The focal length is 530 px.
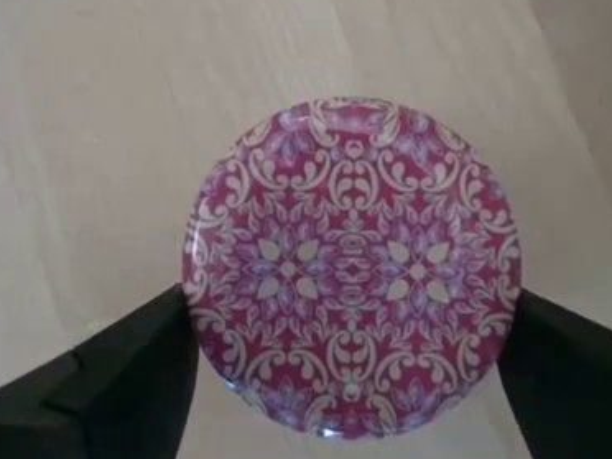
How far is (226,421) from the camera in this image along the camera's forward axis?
13.3 cm

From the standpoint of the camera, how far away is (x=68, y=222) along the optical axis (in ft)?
0.436

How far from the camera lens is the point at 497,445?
0.133m

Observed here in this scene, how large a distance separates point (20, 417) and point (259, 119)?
3.61 inches

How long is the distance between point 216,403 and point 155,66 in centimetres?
8.6

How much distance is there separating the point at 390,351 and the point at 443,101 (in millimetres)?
70

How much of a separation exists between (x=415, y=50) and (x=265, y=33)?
0.124 ft

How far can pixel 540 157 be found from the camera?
0.437 ft

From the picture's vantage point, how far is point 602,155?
0.438 feet

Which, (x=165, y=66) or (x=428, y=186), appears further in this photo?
(x=165, y=66)

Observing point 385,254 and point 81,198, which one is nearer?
point 385,254

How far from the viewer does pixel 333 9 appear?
133 millimetres

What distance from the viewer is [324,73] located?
0.133m

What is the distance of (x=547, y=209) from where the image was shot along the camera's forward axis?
13.3 cm

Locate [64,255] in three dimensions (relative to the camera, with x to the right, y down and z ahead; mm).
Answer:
(-60, 7, 133)

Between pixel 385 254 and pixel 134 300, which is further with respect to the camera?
pixel 134 300

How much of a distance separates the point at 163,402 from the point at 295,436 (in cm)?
5.9

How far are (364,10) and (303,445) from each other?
0.110 m

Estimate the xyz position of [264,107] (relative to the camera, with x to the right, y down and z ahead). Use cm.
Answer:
(-1.1, -3.1, 13.3)

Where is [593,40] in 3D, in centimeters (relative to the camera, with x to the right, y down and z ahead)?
(7.3, -4.8, 13.3)

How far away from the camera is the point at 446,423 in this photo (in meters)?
0.133
